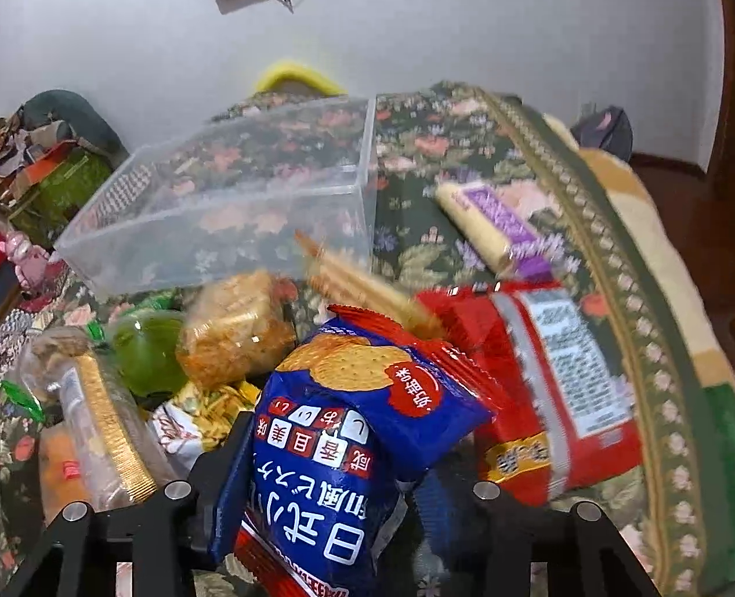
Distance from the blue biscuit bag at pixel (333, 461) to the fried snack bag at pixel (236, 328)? Measured in 3D, the distance from the fried snack bag at pixel (236, 328) to the blue biscuit bag at pixel (333, 461) is 0.093 metres.
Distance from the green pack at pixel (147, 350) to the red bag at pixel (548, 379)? Measured in 3D, the distance from the red bag at pixel (548, 379) to the green pack at pixel (147, 350) is 0.201 metres.
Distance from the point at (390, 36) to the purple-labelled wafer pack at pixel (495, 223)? Measured in 3D, the distance from the purple-labelled wafer pack at pixel (495, 223) to the point at (390, 36) is 1.291 metres.
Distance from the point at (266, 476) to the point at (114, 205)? Measured in 3D, the distance from the point at (114, 205) to the point at (266, 476) is 0.318 metres.
